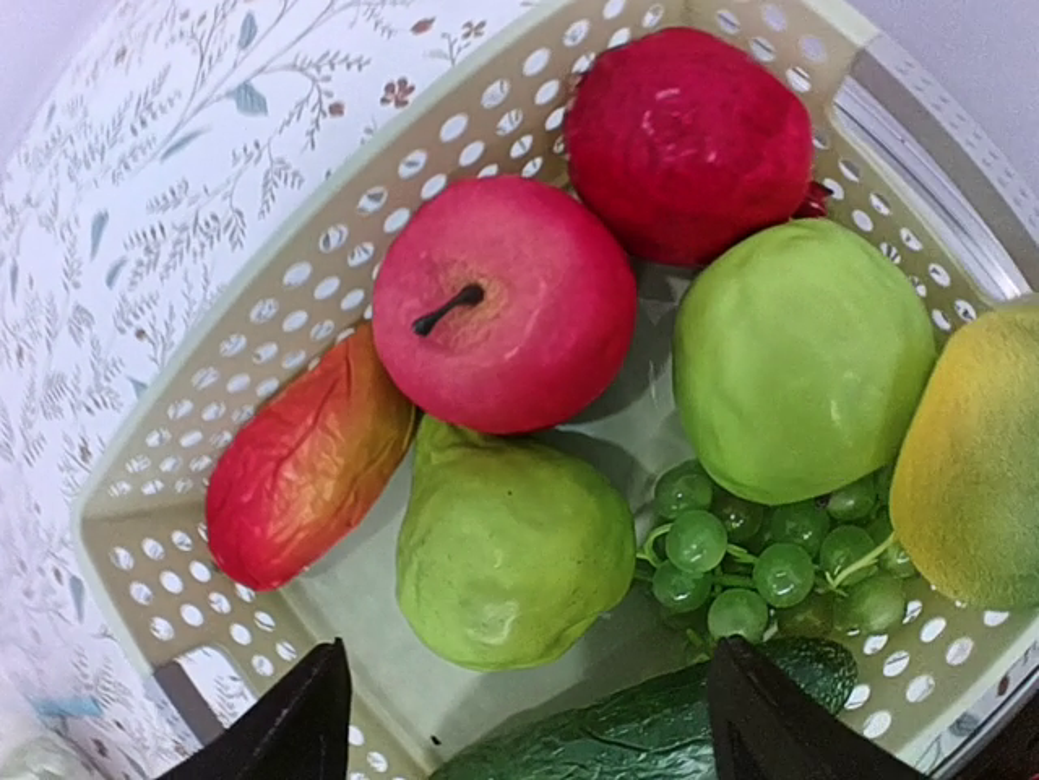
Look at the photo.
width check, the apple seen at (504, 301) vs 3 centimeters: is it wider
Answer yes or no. yes
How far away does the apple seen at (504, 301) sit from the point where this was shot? 13.3 centimeters
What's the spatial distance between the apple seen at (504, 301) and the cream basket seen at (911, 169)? 12.3 centimeters
